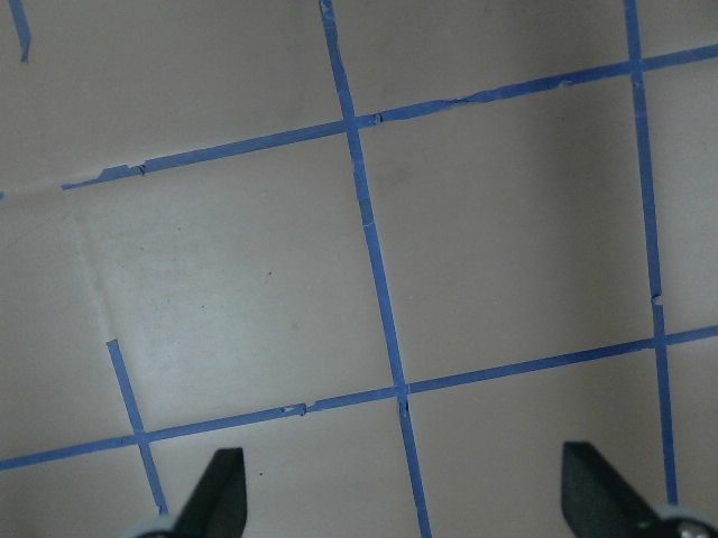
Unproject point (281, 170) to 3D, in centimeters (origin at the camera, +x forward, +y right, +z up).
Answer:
(44.0, -6.8, 8.3)

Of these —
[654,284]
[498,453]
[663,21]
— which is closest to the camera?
[663,21]

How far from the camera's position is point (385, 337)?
0.47m

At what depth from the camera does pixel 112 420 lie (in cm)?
48.5

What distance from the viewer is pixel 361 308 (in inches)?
18.26

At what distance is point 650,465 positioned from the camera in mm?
495

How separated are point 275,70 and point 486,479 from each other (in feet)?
1.36

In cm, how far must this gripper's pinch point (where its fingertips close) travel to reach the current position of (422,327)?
31.1

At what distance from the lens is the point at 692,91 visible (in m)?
0.43

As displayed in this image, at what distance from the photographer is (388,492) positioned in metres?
0.50

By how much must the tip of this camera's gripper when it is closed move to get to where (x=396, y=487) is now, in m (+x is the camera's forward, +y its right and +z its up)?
(0.339, 0.022, -0.151)

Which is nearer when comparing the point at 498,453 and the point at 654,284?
the point at 654,284

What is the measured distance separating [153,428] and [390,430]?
0.22 meters

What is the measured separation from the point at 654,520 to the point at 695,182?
0.42 m

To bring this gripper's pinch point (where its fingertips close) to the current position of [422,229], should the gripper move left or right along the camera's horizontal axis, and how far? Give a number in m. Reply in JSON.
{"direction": "right", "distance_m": 0.041}

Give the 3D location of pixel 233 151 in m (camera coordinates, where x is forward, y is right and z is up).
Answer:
(0.437, -0.107, 0.098)

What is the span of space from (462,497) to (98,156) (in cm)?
45.2

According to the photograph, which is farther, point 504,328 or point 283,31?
point 504,328

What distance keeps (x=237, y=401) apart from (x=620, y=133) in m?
0.41

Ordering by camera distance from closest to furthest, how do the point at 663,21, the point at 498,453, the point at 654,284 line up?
the point at 663,21 → the point at 654,284 → the point at 498,453

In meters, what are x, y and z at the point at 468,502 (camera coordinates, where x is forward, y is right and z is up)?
(0.503, 0.103, -0.226)

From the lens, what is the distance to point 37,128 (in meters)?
0.43

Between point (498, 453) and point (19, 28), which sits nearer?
point (19, 28)

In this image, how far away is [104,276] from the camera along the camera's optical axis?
0.46 m

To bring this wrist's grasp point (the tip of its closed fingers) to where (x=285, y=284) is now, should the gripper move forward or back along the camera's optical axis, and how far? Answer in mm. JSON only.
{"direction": "forward", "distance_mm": 299}

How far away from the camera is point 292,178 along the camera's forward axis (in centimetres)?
44.1

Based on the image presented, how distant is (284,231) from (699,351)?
0.39 metres
